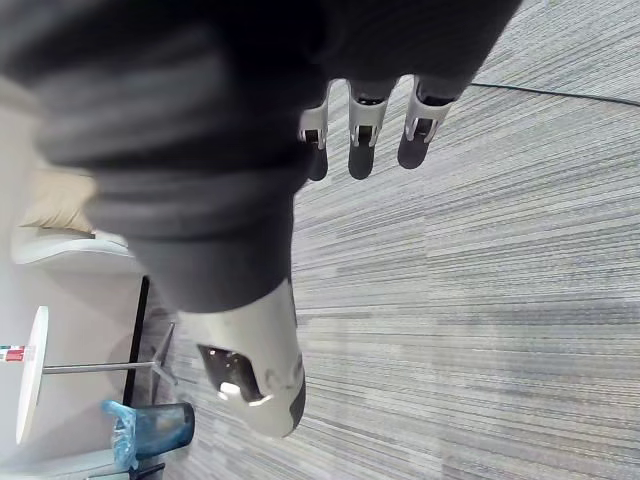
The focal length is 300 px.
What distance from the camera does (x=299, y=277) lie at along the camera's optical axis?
992 mm

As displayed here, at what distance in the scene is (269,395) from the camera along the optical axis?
3.05 inches

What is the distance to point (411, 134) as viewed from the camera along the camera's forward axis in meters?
0.14

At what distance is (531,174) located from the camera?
56.0 centimetres

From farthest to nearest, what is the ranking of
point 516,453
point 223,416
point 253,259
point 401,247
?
point 223,416 → point 401,247 → point 516,453 → point 253,259

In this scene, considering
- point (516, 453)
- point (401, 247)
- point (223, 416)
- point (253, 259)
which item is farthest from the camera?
point (223, 416)

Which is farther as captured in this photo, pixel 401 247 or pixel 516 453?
pixel 401 247

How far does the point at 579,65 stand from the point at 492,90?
14.8cm

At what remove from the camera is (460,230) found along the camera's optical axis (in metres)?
0.64

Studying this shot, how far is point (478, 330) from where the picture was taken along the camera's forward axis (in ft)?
1.88

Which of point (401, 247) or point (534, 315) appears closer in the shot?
point (534, 315)

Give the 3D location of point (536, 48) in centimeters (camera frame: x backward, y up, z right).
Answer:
(-59.7, 40.5, 45.2)

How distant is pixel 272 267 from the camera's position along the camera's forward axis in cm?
6.5

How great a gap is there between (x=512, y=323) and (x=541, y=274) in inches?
3.86

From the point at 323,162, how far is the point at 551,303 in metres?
0.52

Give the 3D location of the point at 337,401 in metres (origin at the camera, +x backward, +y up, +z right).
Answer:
(-0.783, -0.391, 0.069)

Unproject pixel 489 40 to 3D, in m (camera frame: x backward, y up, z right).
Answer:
(-0.064, 0.045, 0.038)

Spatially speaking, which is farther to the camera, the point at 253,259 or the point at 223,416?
the point at 223,416

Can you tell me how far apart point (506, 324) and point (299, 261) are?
61.7 cm

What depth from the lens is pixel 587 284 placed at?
47.2cm

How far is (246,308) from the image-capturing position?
6.6cm

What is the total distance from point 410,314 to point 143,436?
3.896 ft

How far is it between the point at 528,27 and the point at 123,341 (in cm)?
241.6
